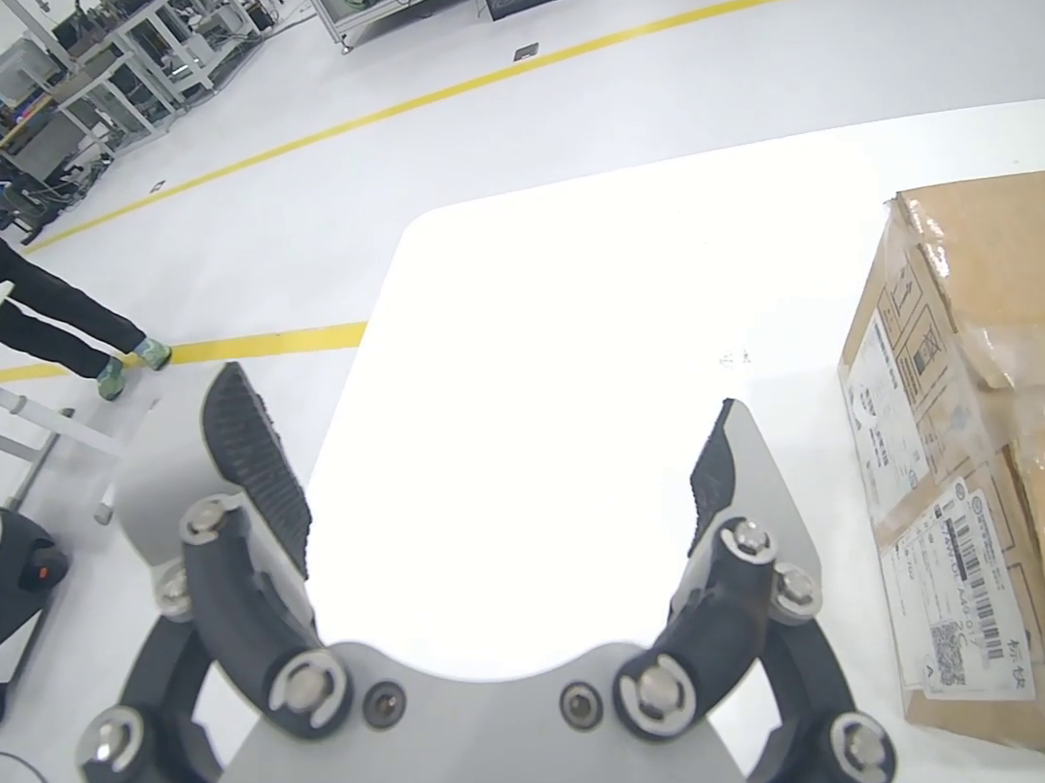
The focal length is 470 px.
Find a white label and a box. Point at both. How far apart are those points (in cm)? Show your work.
White label: pixel (960, 639), depth ≈ 18.4 cm
Box: pixel (983, 372), depth ≈ 16.9 cm
Gap in the image plane ≈ 11.8 cm
Depth gap = 18.4 - 16.9 = 1.5 cm
Total distance = √(gap in the image plane² + depth gap²) = √(11.8² + 1.5²) = 11.9 cm
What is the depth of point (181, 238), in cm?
245.2
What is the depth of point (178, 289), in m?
2.150
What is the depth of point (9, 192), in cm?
354.7
